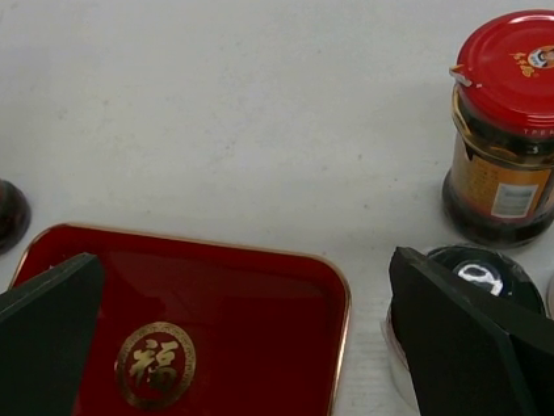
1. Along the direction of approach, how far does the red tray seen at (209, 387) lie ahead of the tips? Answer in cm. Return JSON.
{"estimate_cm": 3.2}
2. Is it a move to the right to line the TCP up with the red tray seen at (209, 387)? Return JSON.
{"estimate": false}
